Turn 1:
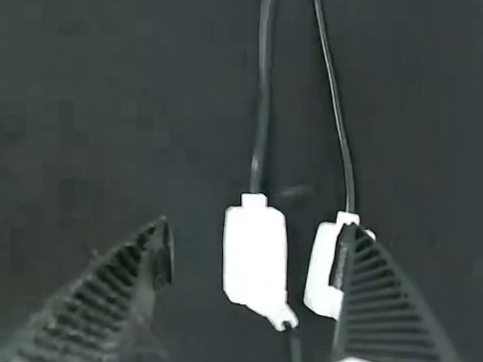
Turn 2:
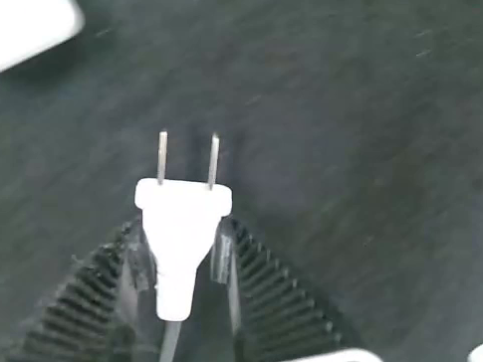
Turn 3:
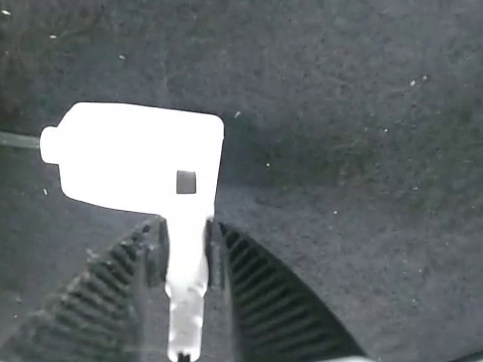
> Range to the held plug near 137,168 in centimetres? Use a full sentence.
The held plug near 137,168 is at a depth of 13.1 centimeters.
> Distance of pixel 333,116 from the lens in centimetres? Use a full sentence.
The photo places pixel 333,116 at a depth of 14.0 centimeters.
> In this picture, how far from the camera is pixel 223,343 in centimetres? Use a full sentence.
Pixel 223,343 lies at roughly 21.5 centimeters from the camera.
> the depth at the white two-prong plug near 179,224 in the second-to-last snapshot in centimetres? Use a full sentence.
The photo places the white two-prong plug near 179,224 in the second-to-last snapshot at a depth of 11.8 centimeters.
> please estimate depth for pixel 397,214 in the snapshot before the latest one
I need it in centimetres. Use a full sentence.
The distance from the camera to pixel 397,214 in the snapshot before the latest one is 15.4 centimeters.
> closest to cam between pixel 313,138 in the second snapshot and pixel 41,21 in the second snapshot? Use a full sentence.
Between pixel 313,138 in the second snapshot and pixel 41,21 in the second snapshot, the one closer to the camera is pixel 41,21 in the second snapshot.
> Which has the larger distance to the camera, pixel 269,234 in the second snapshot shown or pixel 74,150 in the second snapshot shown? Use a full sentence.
Between pixel 74,150 in the second snapshot shown and pixel 269,234 in the second snapshot shown, the one that lies farther from the camera is pixel 269,234 in the second snapshot shown.
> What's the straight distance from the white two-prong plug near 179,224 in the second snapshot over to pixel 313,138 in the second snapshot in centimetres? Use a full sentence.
The direct distance between the white two-prong plug near 179,224 in the second snapshot and pixel 313,138 in the second snapshot works out to 4.9 centimeters.
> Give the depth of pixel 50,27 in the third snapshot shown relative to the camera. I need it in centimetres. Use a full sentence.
Along the camera's viewing axis, pixel 50,27 in the third snapshot shown is 12.2 centimeters out.
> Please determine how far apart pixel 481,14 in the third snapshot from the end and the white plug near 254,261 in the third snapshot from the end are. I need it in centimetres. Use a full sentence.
The real-world distance between pixel 481,14 in the third snapshot from the end and the white plug near 254,261 in the third snapshot from the end is approximately 20.3 centimeters.
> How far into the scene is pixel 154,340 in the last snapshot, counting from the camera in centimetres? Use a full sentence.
The distance between the lens and pixel 154,340 in the last snapshot is 21.7 centimeters.
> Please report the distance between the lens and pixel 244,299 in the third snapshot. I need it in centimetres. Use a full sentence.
The distance between the lens and pixel 244,299 in the third snapshot is 10.0 centimeters.
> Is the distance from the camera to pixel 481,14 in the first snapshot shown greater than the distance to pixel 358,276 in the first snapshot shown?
yes
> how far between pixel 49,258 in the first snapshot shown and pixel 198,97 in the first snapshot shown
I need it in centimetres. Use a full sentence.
The estimated distance from pixel 198,97 in the first snapshot shown to pixel 49,258 in the first snapshot shown is 11.7 centimeters.
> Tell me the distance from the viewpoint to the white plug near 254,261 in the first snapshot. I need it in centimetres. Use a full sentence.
The white plug near 254,261 in the first snapshot is at a depth of 24.8 centimeters.
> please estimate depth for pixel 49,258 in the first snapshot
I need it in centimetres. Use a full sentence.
Relative to the camera, pixel 49,258 in the first snapshot sits at a depth of 23.4 centimeters.
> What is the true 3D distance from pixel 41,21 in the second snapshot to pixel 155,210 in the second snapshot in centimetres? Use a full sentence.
Measured point to point, pixel 41,21 in the second snapshot and pixel 155,210 in the second snapshot are 5.2 centimeters apart.
